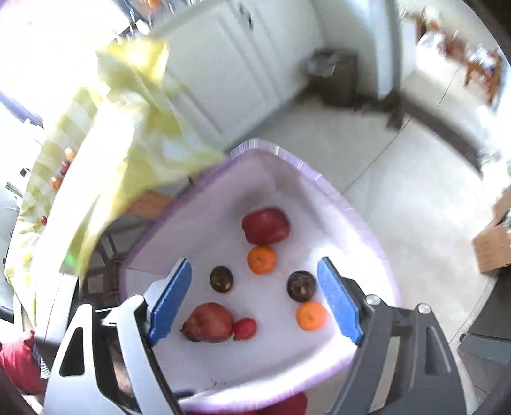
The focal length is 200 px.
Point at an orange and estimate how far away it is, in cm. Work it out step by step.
Pixel: (262, 259)
Endpoints: (261, 245), (261, 275)
Size in pixels = 275 - 245 = 30 px
Physical size ≈ 4.4 cm
Depth = focal length × physical size / size in pixels = 200 × 4.4 / 30 = 29.3 cm
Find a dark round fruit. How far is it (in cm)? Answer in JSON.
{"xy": [221, 278], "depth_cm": 29.9}
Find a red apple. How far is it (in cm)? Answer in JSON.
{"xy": [266, 226], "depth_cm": 27.1}
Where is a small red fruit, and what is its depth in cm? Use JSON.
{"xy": [245, 328], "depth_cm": 25.0}
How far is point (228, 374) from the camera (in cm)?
23.9
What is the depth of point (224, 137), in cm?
87.2
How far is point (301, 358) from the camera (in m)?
0.213
